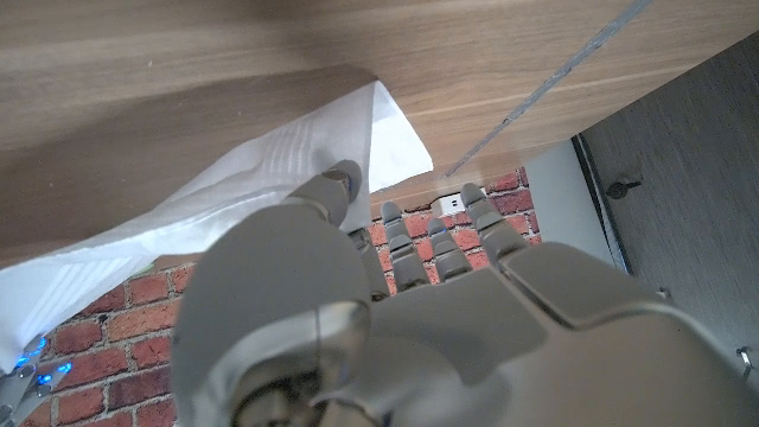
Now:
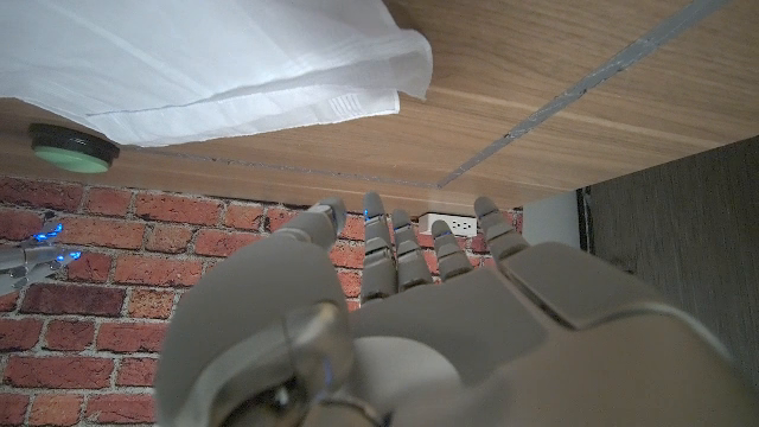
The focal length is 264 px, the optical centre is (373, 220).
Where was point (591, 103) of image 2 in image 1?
[576, 75]
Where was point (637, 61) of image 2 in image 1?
[611, 36]
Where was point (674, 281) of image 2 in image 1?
[681, 178]
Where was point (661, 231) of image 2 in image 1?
[657, 135]
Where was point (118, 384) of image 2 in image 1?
out of view
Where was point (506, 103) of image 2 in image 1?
[503, 99]
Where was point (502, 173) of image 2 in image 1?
[504, 147]
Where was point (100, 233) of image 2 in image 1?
[150, 318]
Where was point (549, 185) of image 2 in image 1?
[548, 141]
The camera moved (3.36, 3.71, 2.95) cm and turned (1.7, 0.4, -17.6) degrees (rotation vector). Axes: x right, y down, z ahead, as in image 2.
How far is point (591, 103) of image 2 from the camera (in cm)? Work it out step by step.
In image 1: (576, 75)
Lens distortion: small, but non-square pixels can throw off triangulation
Depth by eye ≈ 22.9 cm
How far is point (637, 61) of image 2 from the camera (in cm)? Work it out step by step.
In image 1: (611, 36)
Lens distortion: small, but non-square pixels can throw off triangulation
Depth by eye ≈ 18.4 cm
